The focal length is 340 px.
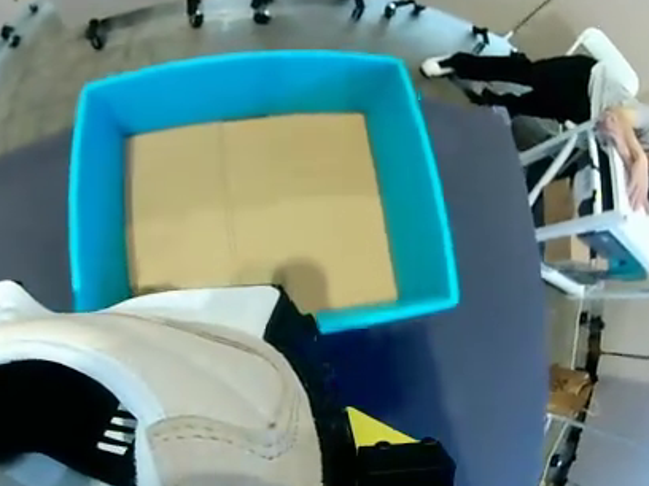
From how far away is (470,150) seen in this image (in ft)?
1.76

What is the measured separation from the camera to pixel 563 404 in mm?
1181

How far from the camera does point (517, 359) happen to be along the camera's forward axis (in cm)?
49.4

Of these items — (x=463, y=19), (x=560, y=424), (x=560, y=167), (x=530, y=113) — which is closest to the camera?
(x=560, y=167)

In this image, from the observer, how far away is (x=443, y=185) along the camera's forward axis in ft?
1.67

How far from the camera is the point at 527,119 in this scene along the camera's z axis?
1658 millimetres

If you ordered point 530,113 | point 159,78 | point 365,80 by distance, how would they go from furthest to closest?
point 530,113
point 365,80
point 159,78

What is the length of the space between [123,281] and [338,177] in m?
0.32

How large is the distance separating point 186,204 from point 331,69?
250 mm

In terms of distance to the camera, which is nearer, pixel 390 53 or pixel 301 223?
pixel 301 223

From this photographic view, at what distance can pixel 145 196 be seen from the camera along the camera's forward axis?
0.40m

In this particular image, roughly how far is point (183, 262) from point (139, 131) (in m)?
0.20

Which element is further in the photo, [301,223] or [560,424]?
[560,424]

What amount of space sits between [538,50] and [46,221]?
244.8 cm

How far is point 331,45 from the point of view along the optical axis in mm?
1434

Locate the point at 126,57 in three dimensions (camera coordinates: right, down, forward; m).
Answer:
(-0.904, -0.914, 1.201)

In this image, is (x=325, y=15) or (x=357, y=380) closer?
(x=357, y=380)

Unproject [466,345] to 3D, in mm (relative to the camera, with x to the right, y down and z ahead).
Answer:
(225, 154, 472)

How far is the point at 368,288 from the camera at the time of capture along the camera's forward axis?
0.45m

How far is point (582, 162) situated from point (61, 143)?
57.21 inches

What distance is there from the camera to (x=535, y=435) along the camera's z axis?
1.590 feet

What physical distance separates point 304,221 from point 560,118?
4.540ft

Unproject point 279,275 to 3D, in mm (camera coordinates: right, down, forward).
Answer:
(-58, 41, 423)
